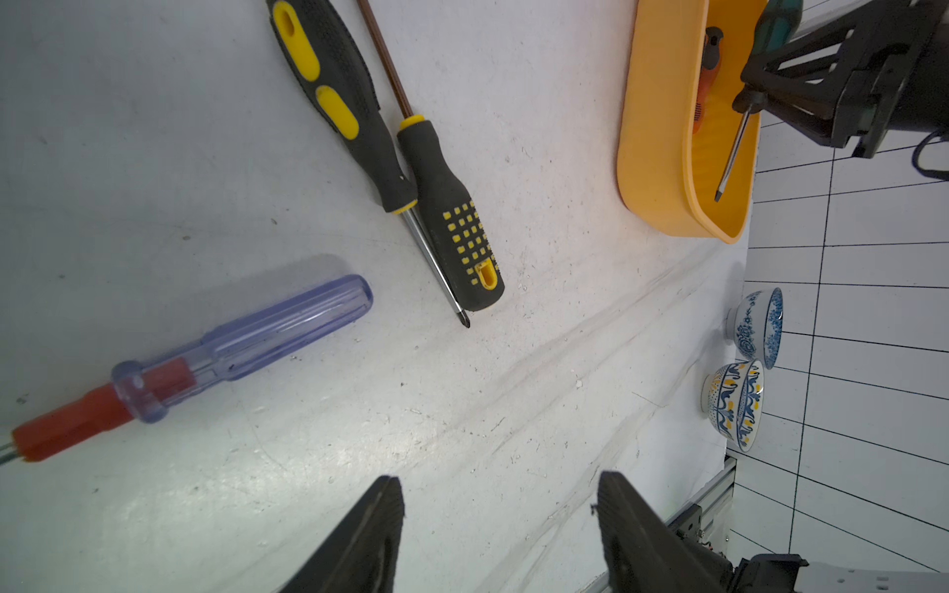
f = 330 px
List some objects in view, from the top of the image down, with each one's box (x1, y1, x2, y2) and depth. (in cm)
- yellow plastic bin: [617, 0, 767, 244], 24.9 cm
- black yellow screwdriver: [267, 0, 470, 327], 12.2 cm
- black yellow screwdriver: [357, 0, 504, 311], 16.2 cm
- blue white bowl: [725, 288, 783, 370], 48.6 cm
- blue white bowl: [700, 359, 764, 452], 44.5 cm

